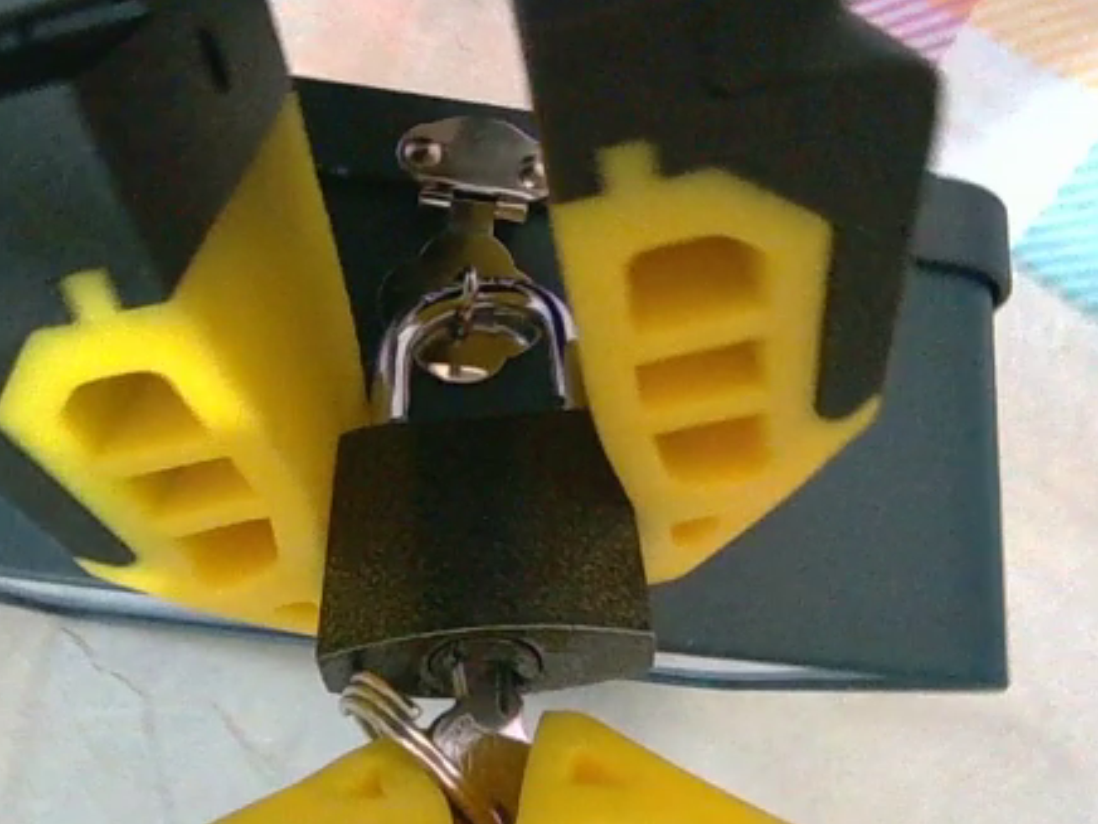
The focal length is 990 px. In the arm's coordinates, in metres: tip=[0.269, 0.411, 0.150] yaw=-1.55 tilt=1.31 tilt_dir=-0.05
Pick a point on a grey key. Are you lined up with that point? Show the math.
Grey key: pixel (489, 742)
Spot straight below the gripper: (487, 782)
Offset right in the picture ~ -0.002 m
Offset up in the picture ~ -0.001 m
Picture right, in the arm's axes = (cos(yaw), sin(yaw)) = (cos(-1.55), sin(-1.55)) = (0.021, -1.000)
Picture up, in the arm's axes = (-sin(yaw), cos(yaw)) = (1.000, 0.021)
Move = offset right * picture right + offset up * picture up = -0.002 * (0.021, -1.000) + (-0.001) * (1.000, 0.021) = (-0.001, 0.002) m
New position = tip + move = (0.269, 0.411) + (-0.001, 0.002) = (0.268, 0.413) m
Distance to move = sqrt((-0.001)**2 + 0.002**2) = 0.002 m
Lined up (within 0.02 m)? 0.002 < 0.02, so yes
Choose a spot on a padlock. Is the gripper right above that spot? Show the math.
Padlock: pixel (484, 558)
Spot straight below the gripper: (487, 782)
Offset right in the picture ~ -0.005 m
Offset up in the picture ~ 0.014 m
Picture right, in the arm's axes = (cos(yaw), sin(yaw)) = (cos(-1.55), sin(-1.55)) = (0.021, -1.000)
Picture up, in the arm's axes = (-sin(yaw), cos(yaw)) = (1.000, 0.021)
Move = offset right * picture right + offset up * picture up = -0.005 * (0.021, -1.000) + 0.014 * (1.000, 0.021) = (0.014, 0.005) m
New position = tip + move = (0.269, 0.411) + (0.014, 0.005) = (0.283, 0.416) m
Distance to move = sqrt(0.014**2 + 0.005**2) = 0.015 m
Lined up (within 0.02 m)? 0.015 < 0.02, so yes
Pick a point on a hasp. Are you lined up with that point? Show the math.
Hasp: pixel (472, 162)
Spot straight below the gripper: (487, 782)
Offset right in the picture ~ -0.006 m
Offset up in the picture ~ 0.084 m
Picture right, in the arm's axes = (cos(yaw), sin(yaw)) = (cos(-1.55), sin(-1.55)) = (0.021, -1.000)
Picture up, in the arm's axes = (-sin(yaw), cos(yaw)) = (1.000, 0.021)
Move = offset right * picture right + offset up * picture up = -0.006 * (0.021, -1.000) + 0.084 * (1.000, 0.021) = (0.084, 0.008) m
New position = tip + move = (0.269, 0.411) + (0.084, 0.008) = (0.353, 0.419) m
Distance to move = sqrt(0.084**2 + 0.008**2) = 0.084 m
Lined up (within 0.02 m)? 0.084 >= 0.02, so no
